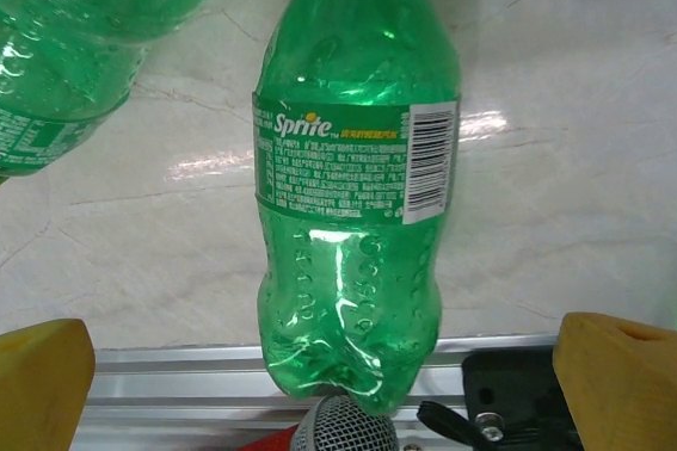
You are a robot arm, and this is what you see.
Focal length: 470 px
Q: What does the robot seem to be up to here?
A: Picking up a plastic bottle
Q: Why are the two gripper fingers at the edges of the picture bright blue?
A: They aren't blue; the gripper fingers are yellow.
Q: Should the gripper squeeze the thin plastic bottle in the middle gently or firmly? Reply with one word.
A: Gently
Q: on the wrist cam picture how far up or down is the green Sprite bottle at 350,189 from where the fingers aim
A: 0.016m up
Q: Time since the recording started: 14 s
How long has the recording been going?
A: 14 seconds
